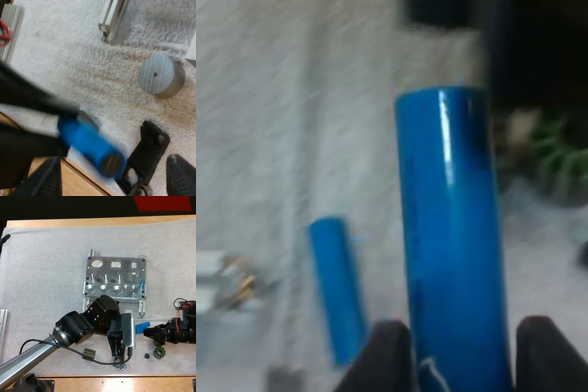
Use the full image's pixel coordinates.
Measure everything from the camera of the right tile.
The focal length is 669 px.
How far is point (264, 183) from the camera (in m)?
0.331
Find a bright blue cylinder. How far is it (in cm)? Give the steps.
Position in the image: (449, 240)
Endpoints: (406, 256), (501, 250)
Span in pixels = √((501 - 406)² + (256 - 250)²) = 95 px
Actual span ≈ 1.4 cm
Distance from the camera = focal length · actual span / span in pixels = 669 · 1.4 / 95 = 9.9 cm
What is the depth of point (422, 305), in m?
0.098
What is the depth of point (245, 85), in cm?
35.3
